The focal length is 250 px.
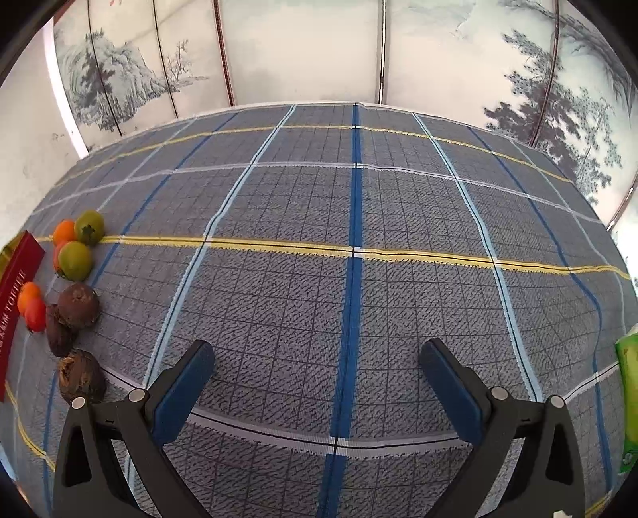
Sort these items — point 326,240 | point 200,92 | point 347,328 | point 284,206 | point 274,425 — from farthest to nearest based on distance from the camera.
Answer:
point 200,92, point 284,206, point 326,240, point 347,328, point 274,425

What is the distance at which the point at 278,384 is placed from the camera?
0.355 ft

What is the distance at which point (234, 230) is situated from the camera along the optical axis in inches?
6.77

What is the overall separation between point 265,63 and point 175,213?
2.322 feet

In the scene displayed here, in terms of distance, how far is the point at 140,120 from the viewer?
901 mm

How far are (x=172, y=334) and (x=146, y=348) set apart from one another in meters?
0.022

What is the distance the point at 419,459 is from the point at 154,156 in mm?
447

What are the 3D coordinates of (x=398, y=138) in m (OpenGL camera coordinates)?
(0.104, 0.168, -0.267)

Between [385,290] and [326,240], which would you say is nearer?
[385,290]

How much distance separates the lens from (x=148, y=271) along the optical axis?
0.501 feet

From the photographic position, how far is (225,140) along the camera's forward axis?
0.926 feet

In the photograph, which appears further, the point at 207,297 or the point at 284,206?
the point at 284,206

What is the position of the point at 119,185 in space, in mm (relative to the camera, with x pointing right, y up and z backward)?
(-282, 121, -249)

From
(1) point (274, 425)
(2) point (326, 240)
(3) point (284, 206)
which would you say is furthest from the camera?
(3) point (284, 206)

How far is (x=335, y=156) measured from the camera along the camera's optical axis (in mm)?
233

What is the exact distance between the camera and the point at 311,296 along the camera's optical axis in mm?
137

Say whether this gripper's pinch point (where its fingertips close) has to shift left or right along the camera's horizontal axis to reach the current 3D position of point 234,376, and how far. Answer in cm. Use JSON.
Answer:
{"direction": "left", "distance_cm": 4.2}

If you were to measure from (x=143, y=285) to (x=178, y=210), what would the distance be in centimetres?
8.0

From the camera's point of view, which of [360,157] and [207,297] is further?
[360,157]

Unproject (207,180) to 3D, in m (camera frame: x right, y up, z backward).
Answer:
(-0.111, 0.091, -0.219)

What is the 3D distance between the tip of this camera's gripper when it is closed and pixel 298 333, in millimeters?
13

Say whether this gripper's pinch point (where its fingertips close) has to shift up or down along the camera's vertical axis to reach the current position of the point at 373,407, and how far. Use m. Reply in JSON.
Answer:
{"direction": "down", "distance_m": 0.027}

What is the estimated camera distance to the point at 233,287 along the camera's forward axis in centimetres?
14.2

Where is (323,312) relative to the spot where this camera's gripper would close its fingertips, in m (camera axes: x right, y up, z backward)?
(0.002, 0.014, -0.002)

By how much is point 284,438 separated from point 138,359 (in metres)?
0.098

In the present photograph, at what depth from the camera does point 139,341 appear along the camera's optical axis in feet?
0.392

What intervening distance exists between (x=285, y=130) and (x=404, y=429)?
1.096 ft
